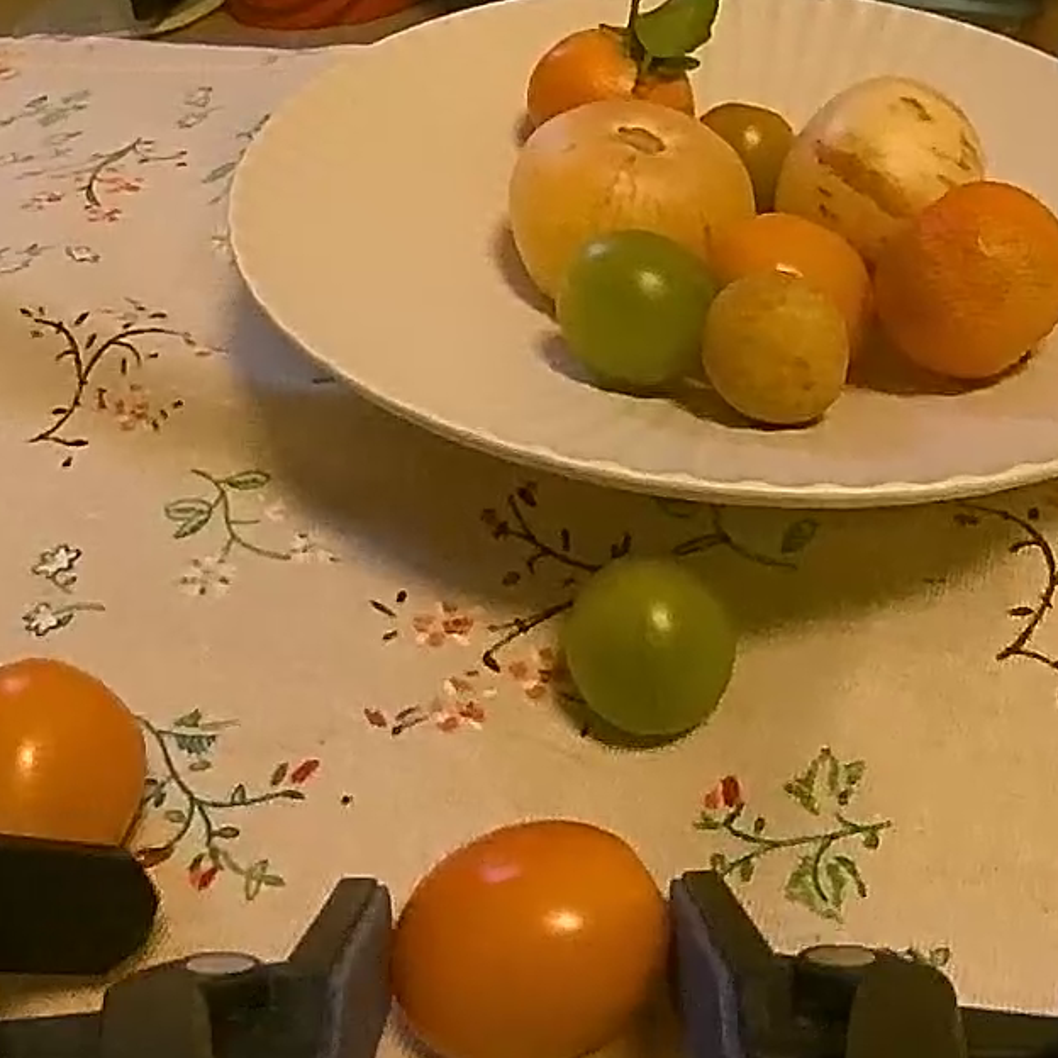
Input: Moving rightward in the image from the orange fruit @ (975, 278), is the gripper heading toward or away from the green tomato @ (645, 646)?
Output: away from
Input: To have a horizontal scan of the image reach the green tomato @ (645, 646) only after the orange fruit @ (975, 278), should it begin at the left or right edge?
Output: right
